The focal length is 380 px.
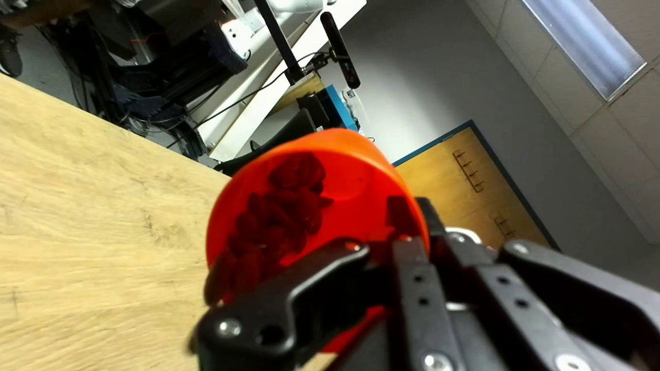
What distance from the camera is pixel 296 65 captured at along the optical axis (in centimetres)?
84.3

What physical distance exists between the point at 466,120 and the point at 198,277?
3.85 m

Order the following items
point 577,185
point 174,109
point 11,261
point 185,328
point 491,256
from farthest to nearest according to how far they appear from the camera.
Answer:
point 577,185, point 174,109, point 185,328, point 11,261, point 491,256

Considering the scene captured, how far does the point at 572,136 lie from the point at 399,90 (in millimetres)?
1718

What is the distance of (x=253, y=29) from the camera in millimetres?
2292

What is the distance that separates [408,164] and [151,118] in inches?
96.41

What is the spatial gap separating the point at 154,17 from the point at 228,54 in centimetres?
88.5

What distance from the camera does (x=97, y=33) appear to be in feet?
6.57

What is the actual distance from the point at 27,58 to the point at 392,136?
305.9 centimetres

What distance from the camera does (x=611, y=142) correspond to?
10.227 ft

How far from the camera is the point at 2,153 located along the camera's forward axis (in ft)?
0.92

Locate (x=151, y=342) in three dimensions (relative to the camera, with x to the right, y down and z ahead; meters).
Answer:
(-0.149, 0.129, 0.311)

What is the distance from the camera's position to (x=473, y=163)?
3.74 meters

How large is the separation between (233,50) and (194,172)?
1731 millimetres

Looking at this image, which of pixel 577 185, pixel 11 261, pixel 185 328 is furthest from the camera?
pixel 577 185

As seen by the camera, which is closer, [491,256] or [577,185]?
[491,256]

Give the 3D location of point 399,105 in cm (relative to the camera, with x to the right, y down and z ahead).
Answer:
(71.3, -85.6, 405.6)

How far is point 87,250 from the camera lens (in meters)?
0.30

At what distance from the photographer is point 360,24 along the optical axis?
14.444 ft

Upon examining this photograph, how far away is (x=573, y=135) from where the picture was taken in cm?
355.7

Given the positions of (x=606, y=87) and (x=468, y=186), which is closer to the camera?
(x=606, y=87)

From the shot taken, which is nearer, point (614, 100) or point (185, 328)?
point (185, 328)

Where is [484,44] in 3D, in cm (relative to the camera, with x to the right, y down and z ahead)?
(162.5, -151.5, 406.1)
